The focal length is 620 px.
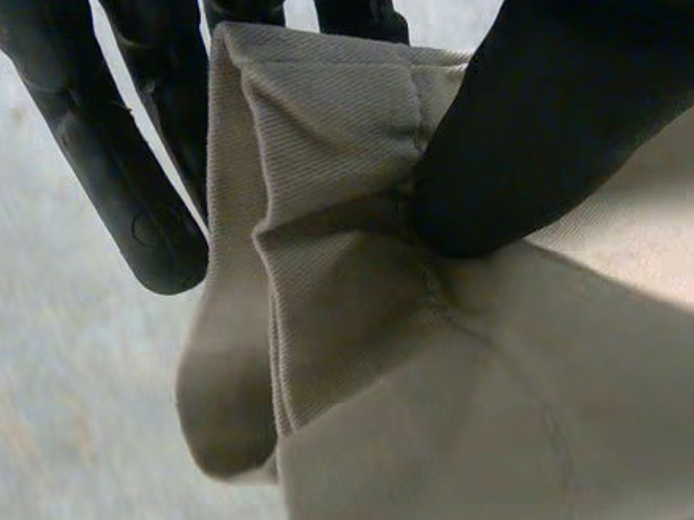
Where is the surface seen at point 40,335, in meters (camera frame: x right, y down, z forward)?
(-0.333, 0.082, 0.660)

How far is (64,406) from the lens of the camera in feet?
2.136

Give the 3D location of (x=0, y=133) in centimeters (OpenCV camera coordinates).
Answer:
(-38.7, -14.1, 68.6)

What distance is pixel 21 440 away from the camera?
2.074 feet

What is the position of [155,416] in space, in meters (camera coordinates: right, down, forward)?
(-0.212, 0.173, 0.675)

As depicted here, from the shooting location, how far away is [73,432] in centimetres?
64.8

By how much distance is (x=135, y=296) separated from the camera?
0.698m

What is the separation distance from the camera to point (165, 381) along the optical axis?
0.687 metres

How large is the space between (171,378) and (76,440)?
116mm

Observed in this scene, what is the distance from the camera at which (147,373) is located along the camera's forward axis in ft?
2.242

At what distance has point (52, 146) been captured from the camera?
0.702m

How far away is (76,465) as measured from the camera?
64.1 centimetres

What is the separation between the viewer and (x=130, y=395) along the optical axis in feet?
2.207
